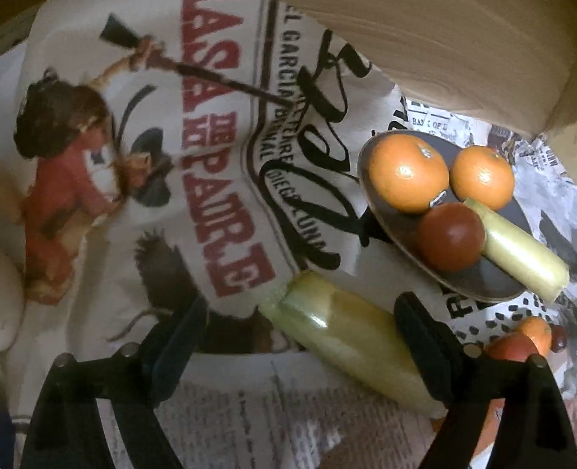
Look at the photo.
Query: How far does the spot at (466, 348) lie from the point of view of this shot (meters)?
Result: 0.066 meters.
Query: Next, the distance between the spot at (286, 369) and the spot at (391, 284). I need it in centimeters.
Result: Close to 8.4 centimeters.
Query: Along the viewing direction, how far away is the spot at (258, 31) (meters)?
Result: 0.125 meters, roughly.
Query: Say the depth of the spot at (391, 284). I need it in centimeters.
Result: Maybe 15.8 centimeters.
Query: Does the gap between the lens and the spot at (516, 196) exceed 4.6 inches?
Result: yep
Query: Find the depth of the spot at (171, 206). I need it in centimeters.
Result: Maybe 17.3 centimeters.
